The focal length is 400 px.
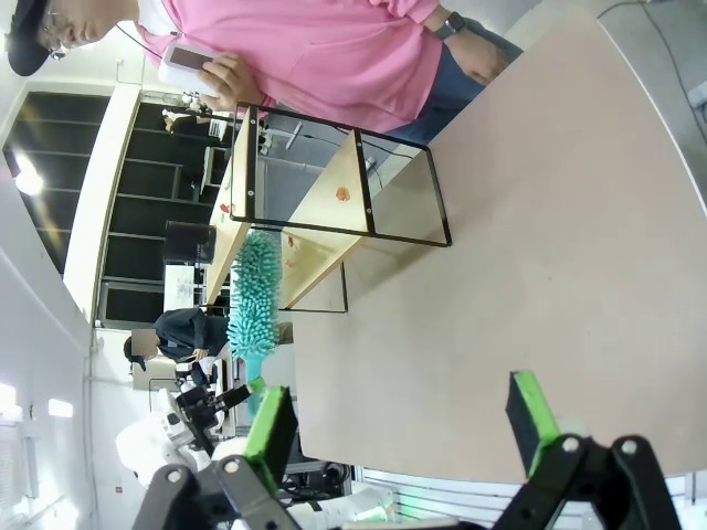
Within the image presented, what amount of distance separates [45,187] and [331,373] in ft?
14.679

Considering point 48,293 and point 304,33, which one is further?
point 48,293

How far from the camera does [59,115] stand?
3811 millimetres

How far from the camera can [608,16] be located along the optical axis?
0.359 meters

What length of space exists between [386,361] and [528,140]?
1.674 ft

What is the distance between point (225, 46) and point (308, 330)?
863 mm

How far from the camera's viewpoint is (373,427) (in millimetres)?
829

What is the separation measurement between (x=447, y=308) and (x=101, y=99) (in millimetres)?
5258

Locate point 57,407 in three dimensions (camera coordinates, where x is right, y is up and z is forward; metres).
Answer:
(-2.705, -1.231, 2.958)

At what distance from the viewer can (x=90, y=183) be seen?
388.9cm

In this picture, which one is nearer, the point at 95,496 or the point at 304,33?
the point at 304,33

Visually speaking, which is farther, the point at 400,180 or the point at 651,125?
the point at 400,180

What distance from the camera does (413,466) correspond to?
2.228 feet

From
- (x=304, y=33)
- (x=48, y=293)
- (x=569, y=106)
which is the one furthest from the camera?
(x=48, y=293)

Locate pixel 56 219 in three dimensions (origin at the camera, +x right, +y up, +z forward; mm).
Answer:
(-3227, 645, 3657)

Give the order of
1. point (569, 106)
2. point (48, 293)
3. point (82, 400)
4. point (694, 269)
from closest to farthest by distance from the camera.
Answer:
point (694, 269) < point (569, 106) < point (48, 293) < point (82, 400)

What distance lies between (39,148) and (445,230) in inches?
200.28

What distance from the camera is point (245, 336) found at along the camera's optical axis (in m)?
0.758

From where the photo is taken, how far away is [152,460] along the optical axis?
0.620 m

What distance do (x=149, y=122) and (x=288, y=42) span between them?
4744 millimetres

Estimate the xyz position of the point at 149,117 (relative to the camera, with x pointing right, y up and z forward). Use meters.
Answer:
(-2.481, 2.013, 4.407)

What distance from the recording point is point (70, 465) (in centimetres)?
300.0

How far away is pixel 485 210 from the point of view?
1.896 ft
